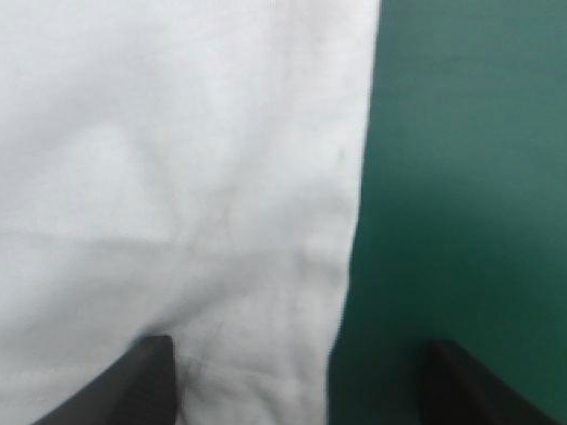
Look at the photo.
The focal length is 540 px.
Q: Describe the move, relative to the hand, that would put the fingertips at the T-shirt at (142, 164).
A: Move the gripper 30 mm left, 50 mm up and 4 mm back.
